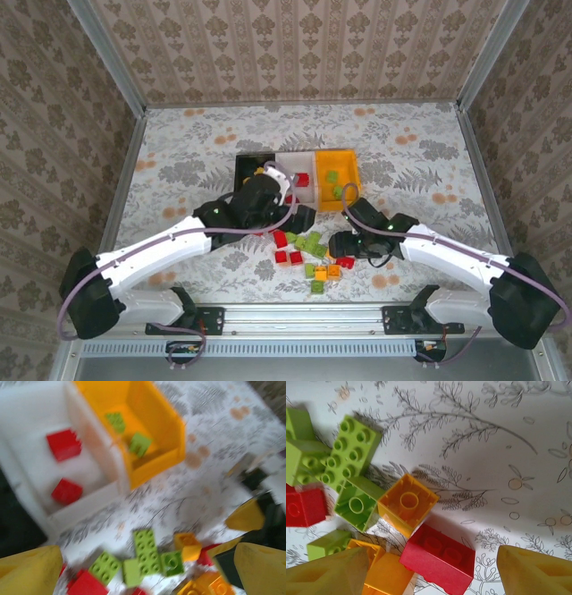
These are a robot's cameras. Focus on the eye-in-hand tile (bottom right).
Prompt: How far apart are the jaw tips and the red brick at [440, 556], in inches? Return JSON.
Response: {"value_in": 0.9}

